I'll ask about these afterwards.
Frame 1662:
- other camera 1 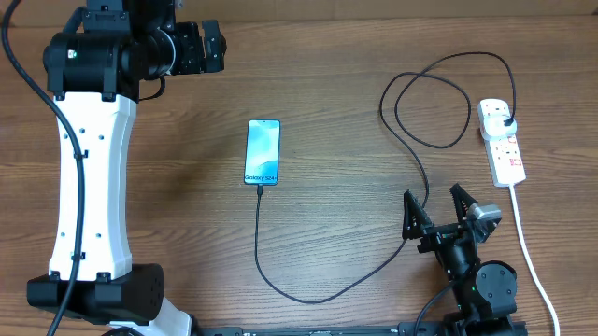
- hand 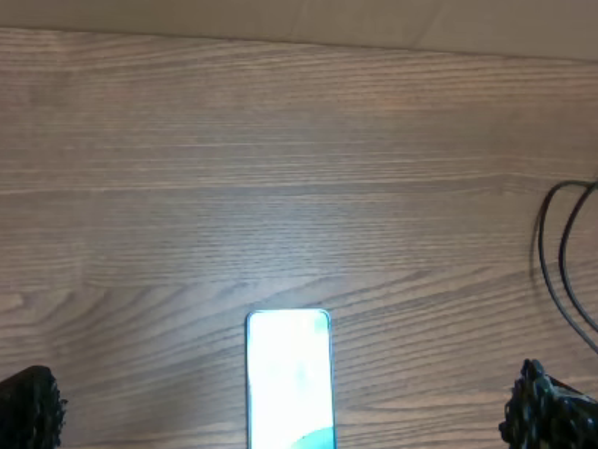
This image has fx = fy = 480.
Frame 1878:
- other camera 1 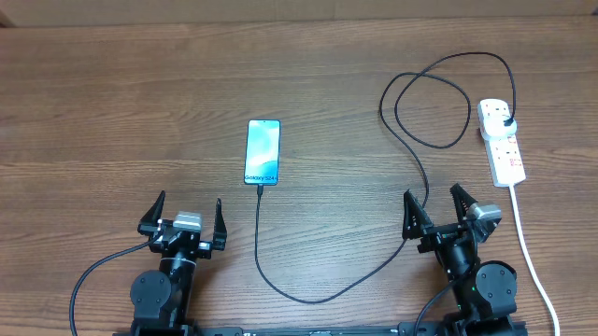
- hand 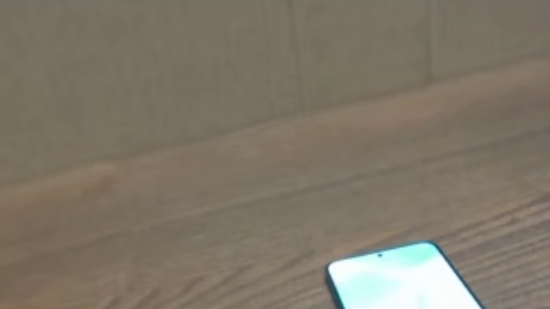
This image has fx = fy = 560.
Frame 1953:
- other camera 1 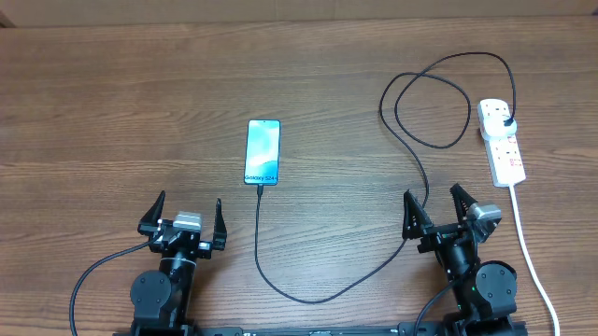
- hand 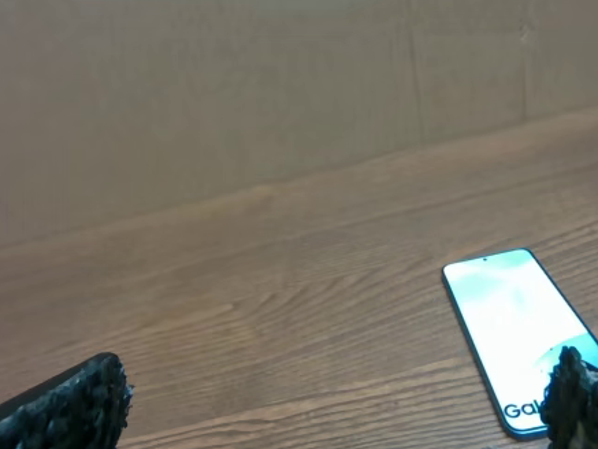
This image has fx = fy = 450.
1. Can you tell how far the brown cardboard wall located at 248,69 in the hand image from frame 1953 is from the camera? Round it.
It's 57 centimetres away.
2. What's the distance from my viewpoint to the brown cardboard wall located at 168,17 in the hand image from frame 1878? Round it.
I'd say 57 centimetres.
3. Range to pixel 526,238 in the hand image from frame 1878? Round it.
The camera is 39 centimetres from pixel 526,238 in the hand image from frame 1878.
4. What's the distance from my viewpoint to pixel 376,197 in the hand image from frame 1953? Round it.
Somewhere near 51 centimetres.
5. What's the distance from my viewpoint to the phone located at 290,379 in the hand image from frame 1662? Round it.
41 centimetres, roughly.
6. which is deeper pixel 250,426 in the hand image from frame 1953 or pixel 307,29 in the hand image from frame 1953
Pixel 307,29 in the hand image from frame 1953 is deeper.
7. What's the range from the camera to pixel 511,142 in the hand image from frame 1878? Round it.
Pixel 511,142 in the hand image from frame 1878 sits about 51 centimetres away.
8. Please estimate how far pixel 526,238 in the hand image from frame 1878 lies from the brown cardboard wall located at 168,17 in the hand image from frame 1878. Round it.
Roughly 39 centimetres in a straight line.
